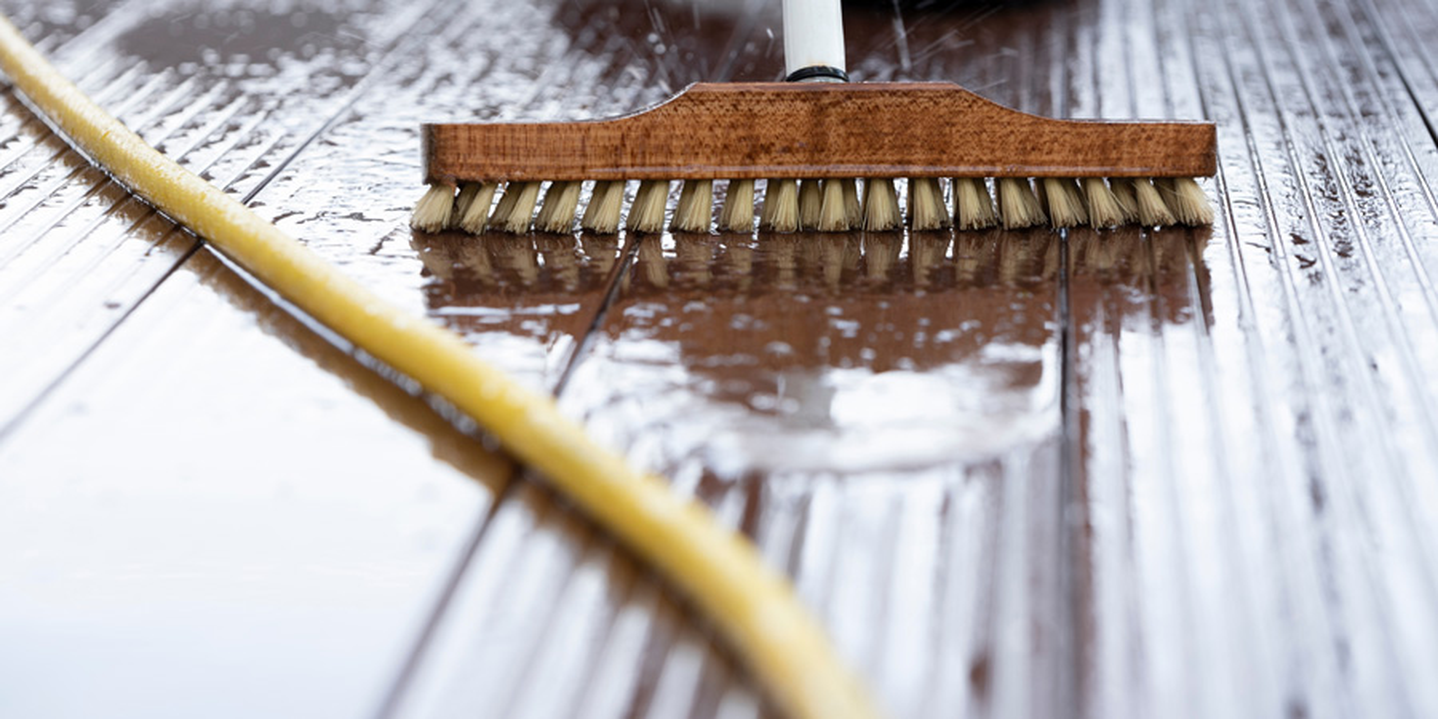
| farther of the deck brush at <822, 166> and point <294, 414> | The deck brush at <822, 166> |
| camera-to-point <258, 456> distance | 578 millimetres |
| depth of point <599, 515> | 543 millimetres |
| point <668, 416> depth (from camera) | 593 millimetres |
